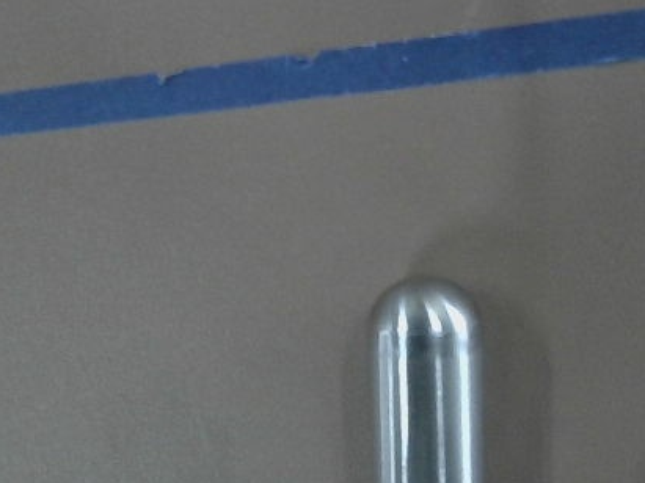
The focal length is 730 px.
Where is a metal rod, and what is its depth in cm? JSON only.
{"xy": [427, 352], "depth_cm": 15.9}
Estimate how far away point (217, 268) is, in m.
0.170
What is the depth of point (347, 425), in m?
0.174
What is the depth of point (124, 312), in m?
0.177
